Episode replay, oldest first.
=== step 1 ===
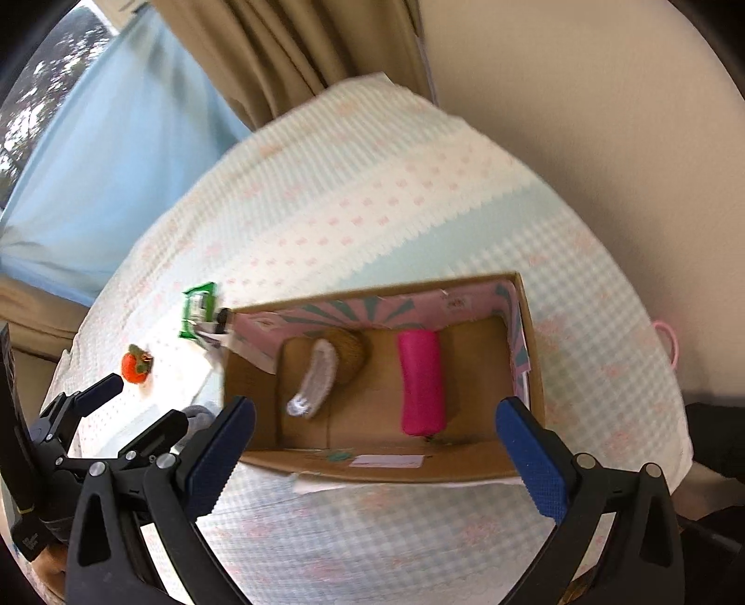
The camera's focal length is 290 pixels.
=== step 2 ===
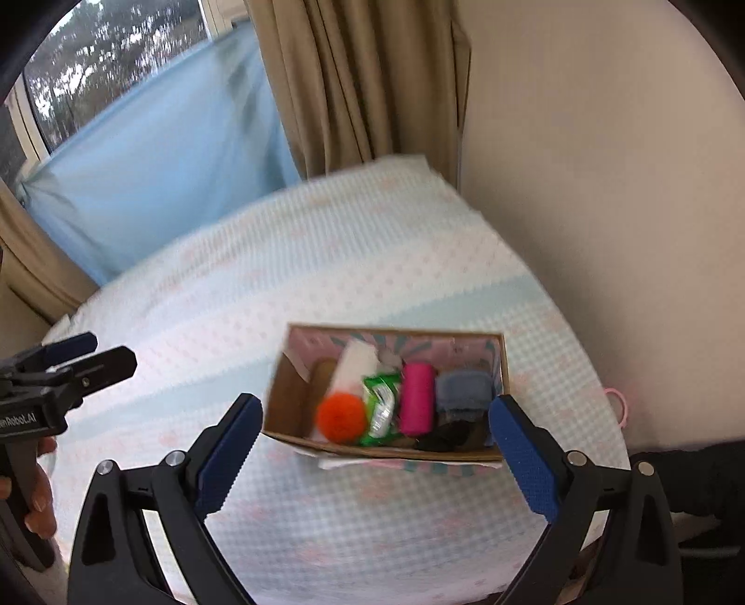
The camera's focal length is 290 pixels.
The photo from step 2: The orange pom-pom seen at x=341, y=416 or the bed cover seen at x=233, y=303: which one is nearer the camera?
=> Looks like the orange pom-pom.
